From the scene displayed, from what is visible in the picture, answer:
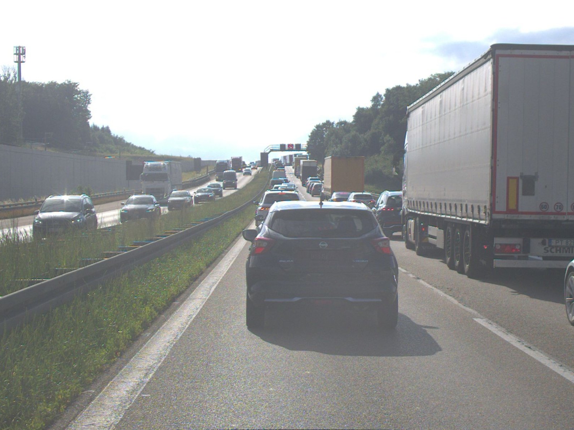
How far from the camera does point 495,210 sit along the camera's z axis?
20.3m

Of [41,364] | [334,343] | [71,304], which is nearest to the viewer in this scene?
[41,364]

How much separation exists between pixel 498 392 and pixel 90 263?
5462 millimetres

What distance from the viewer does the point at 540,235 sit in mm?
23416

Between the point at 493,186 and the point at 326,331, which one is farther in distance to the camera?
the point at 493,186

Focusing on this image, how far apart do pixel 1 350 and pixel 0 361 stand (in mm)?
1275

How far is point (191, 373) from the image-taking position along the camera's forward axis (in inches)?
419

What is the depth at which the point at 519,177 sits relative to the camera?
20079 mm

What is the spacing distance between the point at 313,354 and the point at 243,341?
104 cm

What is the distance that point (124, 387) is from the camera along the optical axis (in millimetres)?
9822

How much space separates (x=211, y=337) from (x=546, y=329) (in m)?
3.94

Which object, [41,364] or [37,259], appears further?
[37,259]

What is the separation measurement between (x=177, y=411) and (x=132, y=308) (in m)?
5.02

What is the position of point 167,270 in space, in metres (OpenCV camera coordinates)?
(-1.81, 0.83, 18.62)

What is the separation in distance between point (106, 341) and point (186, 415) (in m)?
3.66

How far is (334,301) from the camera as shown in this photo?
528 inches

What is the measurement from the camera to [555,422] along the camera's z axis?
843 cm

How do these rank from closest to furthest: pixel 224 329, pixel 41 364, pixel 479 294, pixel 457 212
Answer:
pixel 41 364
pixel 224 329
pixel 479 294
pixel 457 212

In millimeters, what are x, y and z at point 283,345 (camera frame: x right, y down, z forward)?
(-30, 1338, 12613)

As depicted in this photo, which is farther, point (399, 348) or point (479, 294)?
point (479, 294)

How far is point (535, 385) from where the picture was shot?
9973 mm

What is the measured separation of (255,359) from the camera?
11.4 metres

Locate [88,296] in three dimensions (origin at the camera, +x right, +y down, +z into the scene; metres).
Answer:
(-2.11, 0.86, 13.12)
